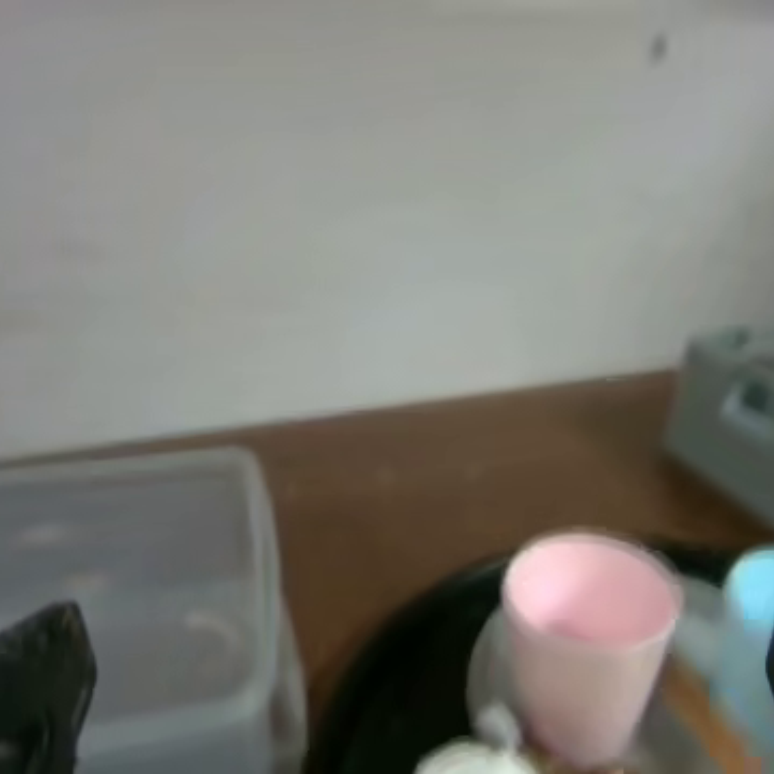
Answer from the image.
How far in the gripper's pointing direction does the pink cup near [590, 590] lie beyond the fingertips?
195 millimeters
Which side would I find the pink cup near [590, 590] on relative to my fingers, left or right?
right
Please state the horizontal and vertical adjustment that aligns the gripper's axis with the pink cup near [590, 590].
right: 77 millimeters, then down: 169 millimeters
